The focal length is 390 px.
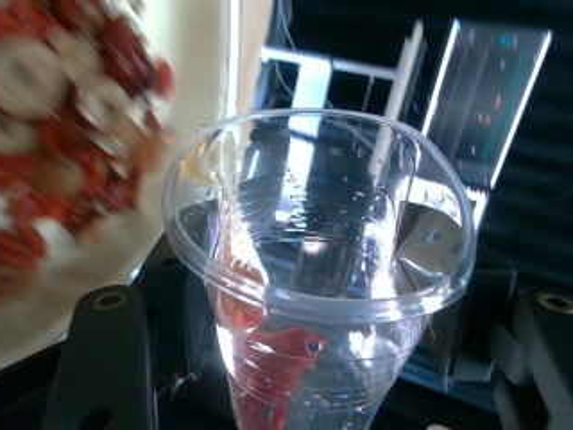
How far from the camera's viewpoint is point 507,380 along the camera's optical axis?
0.072m

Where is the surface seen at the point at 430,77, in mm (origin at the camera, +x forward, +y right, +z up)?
(1674, 609, 581)

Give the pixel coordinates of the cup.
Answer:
[319,269]

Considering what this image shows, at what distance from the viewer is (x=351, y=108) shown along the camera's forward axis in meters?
1.895

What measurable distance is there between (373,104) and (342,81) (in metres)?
0.191

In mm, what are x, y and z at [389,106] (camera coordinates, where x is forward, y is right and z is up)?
(1408, 366, 388)

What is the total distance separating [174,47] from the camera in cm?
14.8

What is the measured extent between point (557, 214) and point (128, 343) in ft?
7.851

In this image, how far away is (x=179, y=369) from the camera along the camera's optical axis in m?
0.079

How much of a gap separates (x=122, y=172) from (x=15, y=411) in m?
0.091

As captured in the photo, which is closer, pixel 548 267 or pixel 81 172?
pixel 81 172

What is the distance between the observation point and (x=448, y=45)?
1.624 m

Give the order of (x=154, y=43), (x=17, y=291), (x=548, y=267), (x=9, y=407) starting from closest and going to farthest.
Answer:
(x=9, y=407) < (x=17, y=291) < (x=154, y=43) < (x=548, y=267)

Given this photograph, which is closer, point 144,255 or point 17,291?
point 17,291

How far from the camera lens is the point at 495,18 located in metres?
1.766

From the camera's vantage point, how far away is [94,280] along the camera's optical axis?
139mm

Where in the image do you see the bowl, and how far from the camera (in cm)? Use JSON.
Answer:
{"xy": [185, 54], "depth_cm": 15.0}

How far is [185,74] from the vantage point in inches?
6.04

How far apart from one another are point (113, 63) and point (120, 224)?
0.064 meters
